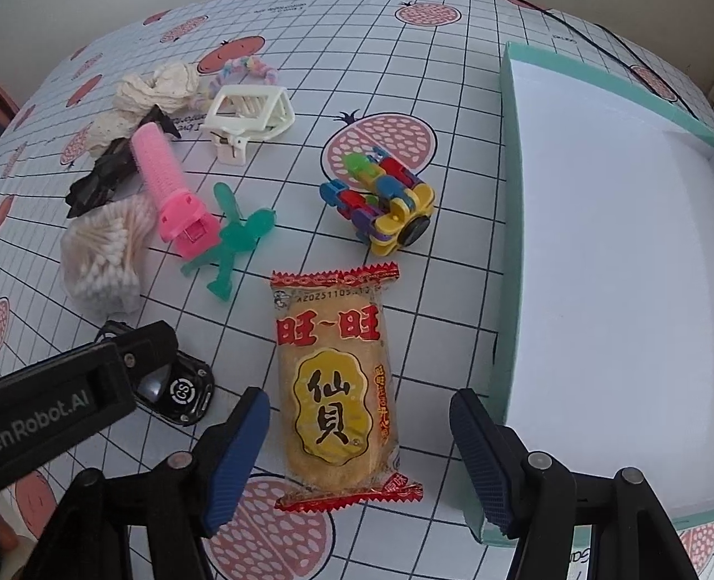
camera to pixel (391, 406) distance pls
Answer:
12.4 cm.
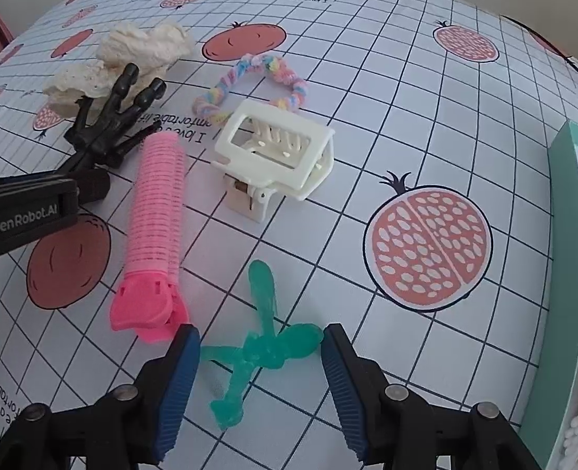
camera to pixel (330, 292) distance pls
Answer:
13.8 cm.
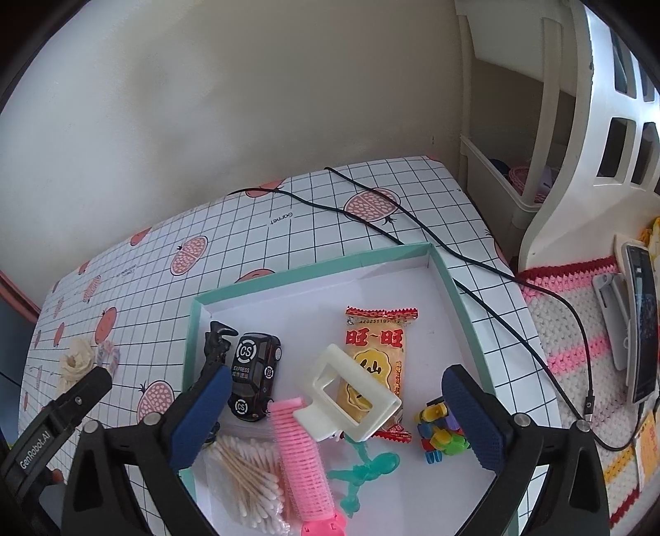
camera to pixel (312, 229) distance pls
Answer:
28.6 cm.
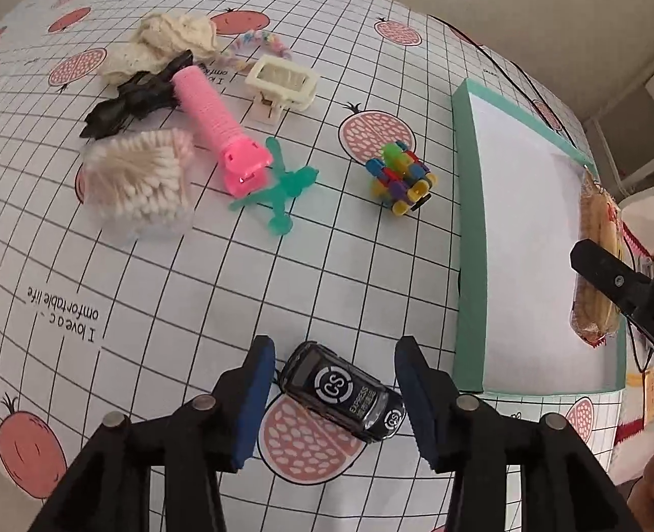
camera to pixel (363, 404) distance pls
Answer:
14.9 cm.
